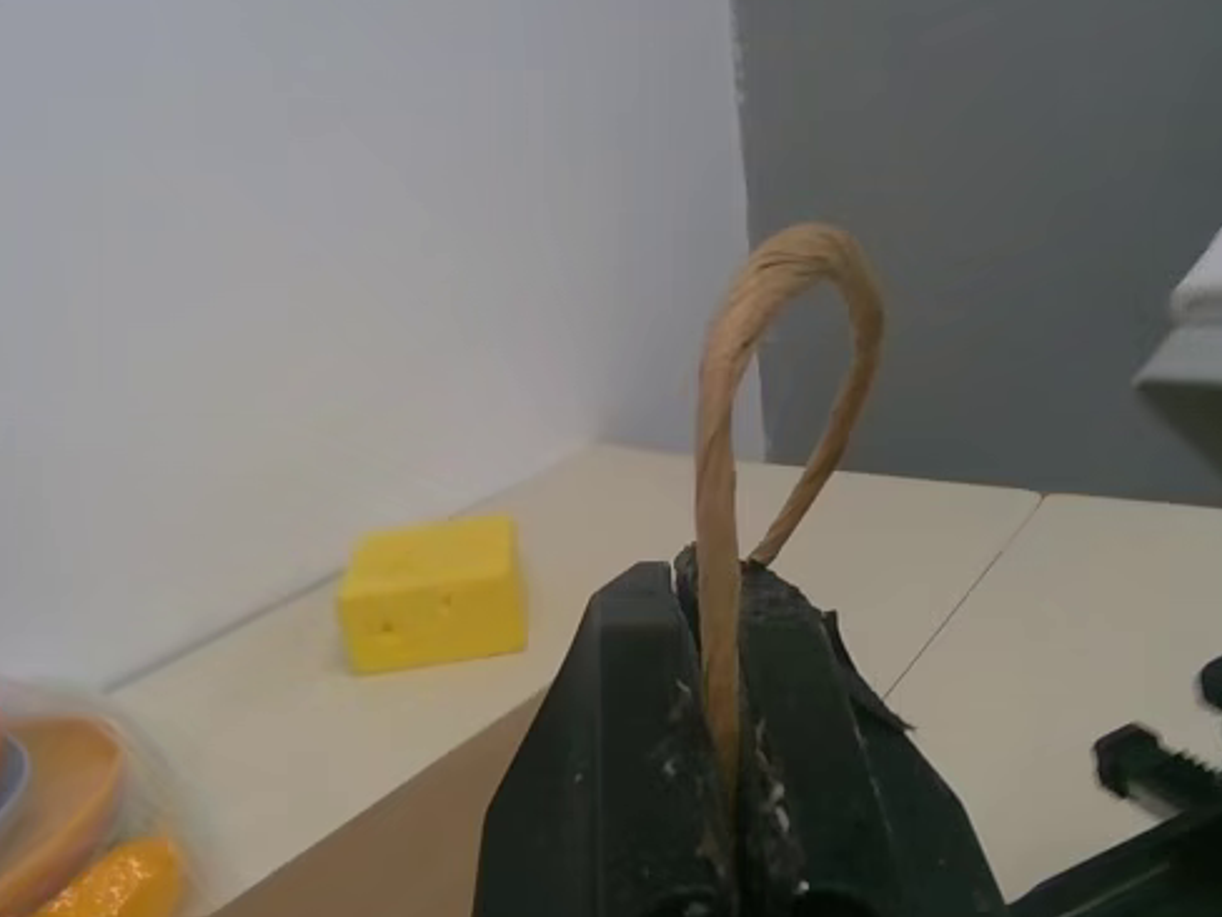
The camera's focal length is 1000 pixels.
Prompt: what depth is the yellow block at
a: 45.0 inches b: 10.1 inches c: 21.3 inches d: 95.1 inches
Response: c

Prompt: Width of the yellow block please.
a: 4.1 inches b: 2.0 inches
Response: a

